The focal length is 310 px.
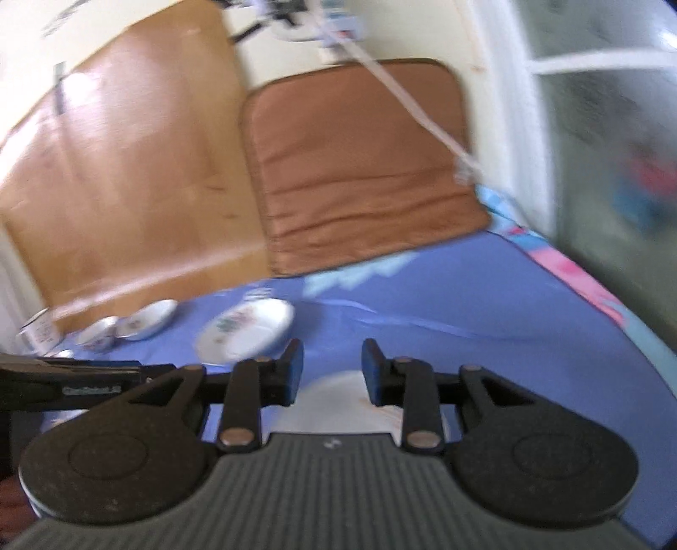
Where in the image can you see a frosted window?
[613, 126]

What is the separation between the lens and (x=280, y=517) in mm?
36

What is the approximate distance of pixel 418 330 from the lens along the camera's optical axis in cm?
28.2

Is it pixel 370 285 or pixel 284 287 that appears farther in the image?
pixel 284 287

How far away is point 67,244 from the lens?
54.5cm

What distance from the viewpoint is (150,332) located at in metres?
0.432

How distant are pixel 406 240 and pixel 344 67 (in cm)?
29.4

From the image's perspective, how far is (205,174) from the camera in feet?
1.665

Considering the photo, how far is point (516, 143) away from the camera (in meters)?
0.461

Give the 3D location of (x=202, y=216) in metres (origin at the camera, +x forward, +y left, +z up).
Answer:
(0.541, 0.231, 0.100)

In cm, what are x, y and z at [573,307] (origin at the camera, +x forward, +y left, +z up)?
(22.9, -22.9, -3.4)

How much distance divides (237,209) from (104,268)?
13.95 inches

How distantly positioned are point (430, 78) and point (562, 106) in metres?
0.225

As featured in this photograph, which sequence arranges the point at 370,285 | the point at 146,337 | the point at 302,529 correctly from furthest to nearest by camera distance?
the point at 146,337 → the point at 370,285 → the point at 302,529

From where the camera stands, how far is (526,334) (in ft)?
0.748

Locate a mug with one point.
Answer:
[38, 330]

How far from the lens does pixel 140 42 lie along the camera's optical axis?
381 mm

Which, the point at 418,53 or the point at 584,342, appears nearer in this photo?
the point at 584,342

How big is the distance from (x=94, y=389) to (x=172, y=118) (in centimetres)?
48.3
